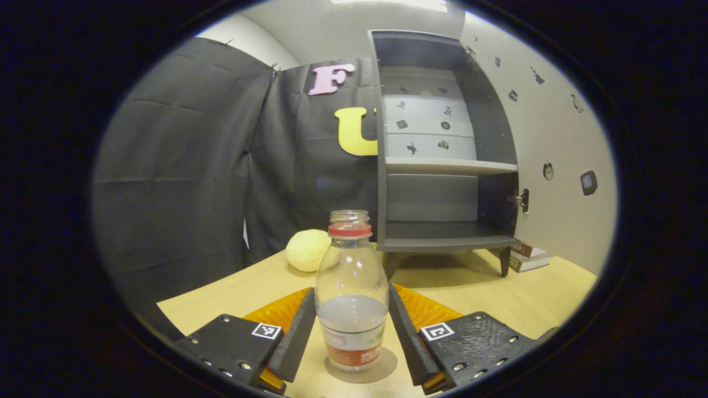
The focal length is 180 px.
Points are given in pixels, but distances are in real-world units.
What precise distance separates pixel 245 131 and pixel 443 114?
3.217ft

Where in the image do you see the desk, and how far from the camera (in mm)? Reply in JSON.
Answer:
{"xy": [265, 282], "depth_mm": 385}

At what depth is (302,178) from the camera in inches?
32.29

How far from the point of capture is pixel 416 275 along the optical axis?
1.407 ft

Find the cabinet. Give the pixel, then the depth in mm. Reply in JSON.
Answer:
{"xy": [442, 165], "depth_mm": 346}

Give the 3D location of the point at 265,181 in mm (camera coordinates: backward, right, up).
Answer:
(-854, -464, 118)

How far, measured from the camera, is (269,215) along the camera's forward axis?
33.84 inches

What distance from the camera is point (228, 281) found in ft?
1.129

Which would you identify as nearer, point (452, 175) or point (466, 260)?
point (466, 260)

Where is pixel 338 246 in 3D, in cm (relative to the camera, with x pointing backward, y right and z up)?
(-12.3, -1.0, -3.7)

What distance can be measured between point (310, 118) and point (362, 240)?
2.999ft

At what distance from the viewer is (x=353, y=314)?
9.8 centimetres

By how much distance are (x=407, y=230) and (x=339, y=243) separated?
409 mm

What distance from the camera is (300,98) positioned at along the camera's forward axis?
85.6 cm

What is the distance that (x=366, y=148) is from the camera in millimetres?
741

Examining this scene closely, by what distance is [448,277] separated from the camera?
0.385 meters

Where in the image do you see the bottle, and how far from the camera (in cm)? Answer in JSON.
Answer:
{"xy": [352, 290], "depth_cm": 10.8}

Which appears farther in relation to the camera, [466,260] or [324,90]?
[324,90]

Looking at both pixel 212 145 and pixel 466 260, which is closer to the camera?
pixel 466 260

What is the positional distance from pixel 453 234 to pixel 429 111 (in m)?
0.522
